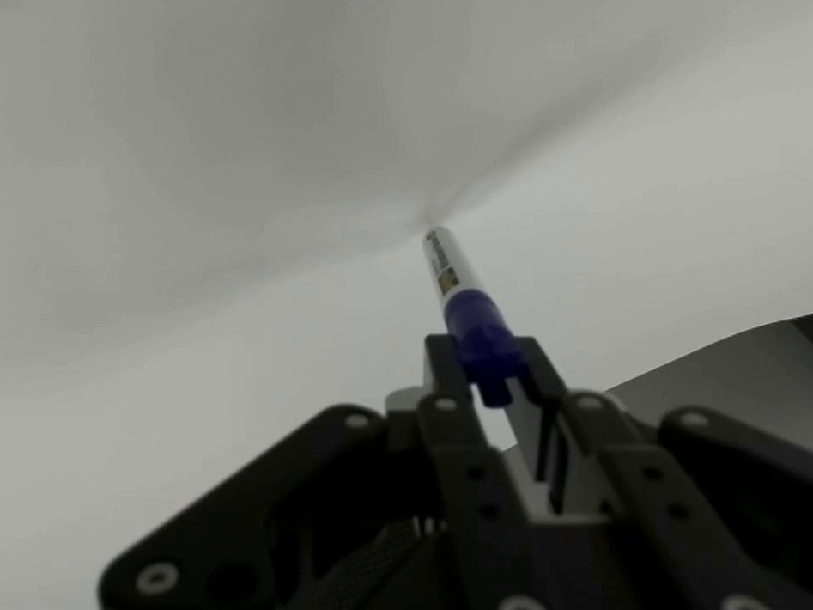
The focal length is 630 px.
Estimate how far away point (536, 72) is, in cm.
24.1
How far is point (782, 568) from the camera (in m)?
0.105
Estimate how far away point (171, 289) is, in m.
0.288
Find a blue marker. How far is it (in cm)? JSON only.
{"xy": [492, 357], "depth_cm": 15.5}
